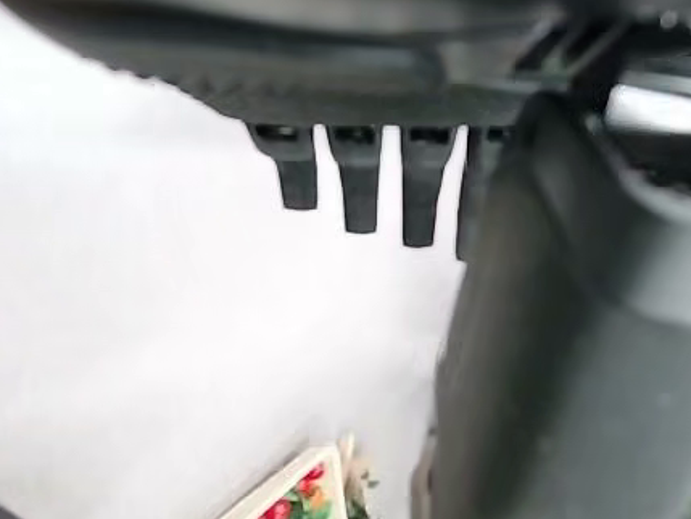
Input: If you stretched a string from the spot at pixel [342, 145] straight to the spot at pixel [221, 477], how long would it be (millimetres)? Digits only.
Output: 1030
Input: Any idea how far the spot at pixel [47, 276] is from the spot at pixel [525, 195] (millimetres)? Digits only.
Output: 768
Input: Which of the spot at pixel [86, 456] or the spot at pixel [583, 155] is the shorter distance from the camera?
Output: spot at pixel [583, 155]
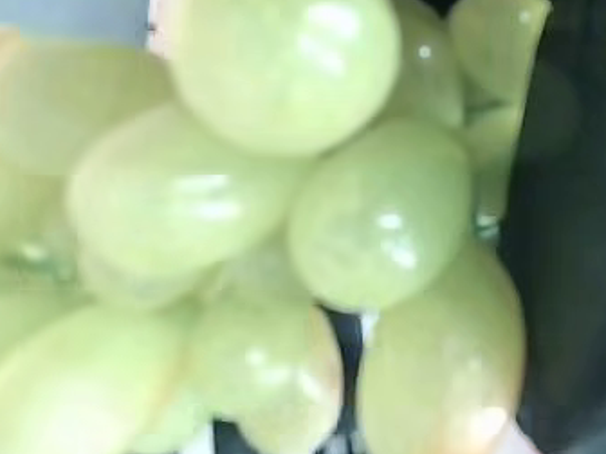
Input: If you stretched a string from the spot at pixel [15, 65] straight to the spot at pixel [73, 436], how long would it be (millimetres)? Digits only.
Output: 52
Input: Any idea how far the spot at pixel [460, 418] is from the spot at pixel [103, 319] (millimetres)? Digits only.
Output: 51
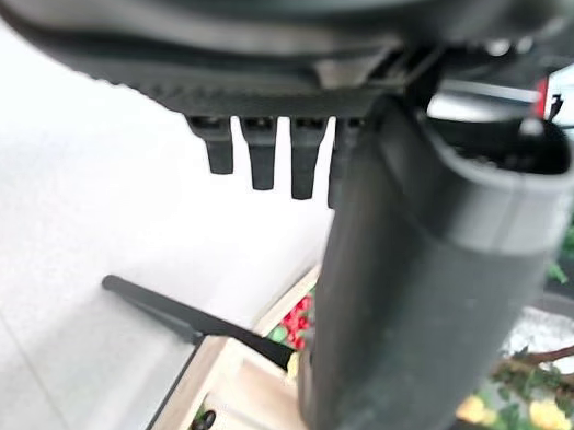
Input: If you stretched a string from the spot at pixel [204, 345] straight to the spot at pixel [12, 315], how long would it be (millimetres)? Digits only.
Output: 378
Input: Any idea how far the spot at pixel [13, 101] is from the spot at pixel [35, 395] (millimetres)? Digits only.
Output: 518
